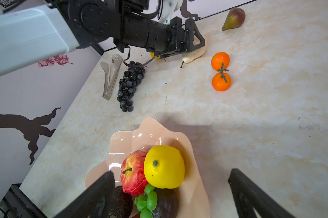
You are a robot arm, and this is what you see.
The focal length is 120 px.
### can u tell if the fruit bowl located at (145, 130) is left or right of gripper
left

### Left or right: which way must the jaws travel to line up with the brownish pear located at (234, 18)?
right

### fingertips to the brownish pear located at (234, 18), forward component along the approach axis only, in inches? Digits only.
14

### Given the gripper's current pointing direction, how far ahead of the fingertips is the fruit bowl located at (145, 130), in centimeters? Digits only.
17

